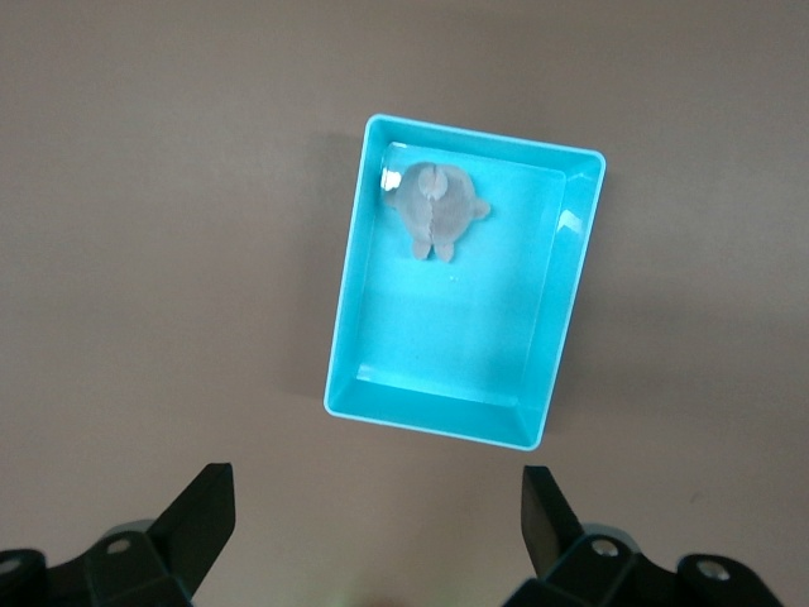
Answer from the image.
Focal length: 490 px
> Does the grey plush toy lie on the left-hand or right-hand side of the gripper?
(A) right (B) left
A
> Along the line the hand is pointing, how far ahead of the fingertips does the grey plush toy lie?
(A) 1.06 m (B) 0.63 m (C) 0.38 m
C
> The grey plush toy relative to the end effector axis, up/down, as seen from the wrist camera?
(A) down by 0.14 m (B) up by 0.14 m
B
